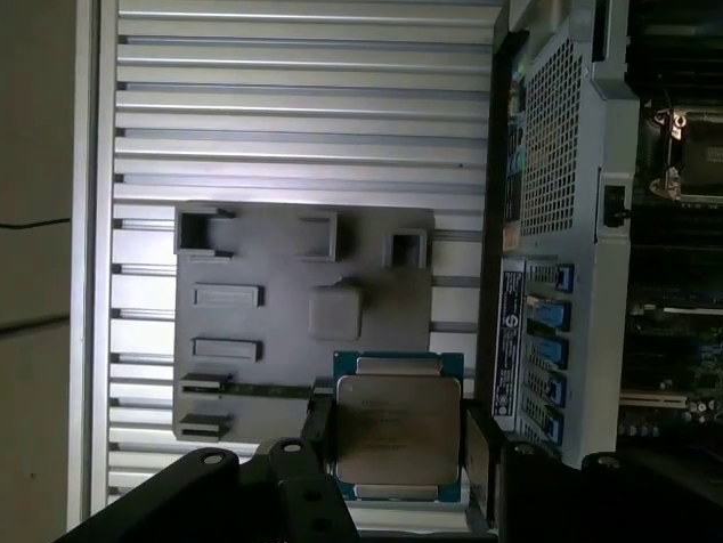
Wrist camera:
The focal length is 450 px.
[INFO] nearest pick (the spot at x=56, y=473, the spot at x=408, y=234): The spot at x=408, y=234.
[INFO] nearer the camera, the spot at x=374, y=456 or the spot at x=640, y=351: The spot at x=374, y=456.
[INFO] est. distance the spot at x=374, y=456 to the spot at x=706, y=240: 35 cm.
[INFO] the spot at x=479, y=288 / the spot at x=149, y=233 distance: 29 cm.
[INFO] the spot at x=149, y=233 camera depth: 39 cm.
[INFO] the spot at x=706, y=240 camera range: 36 cm.
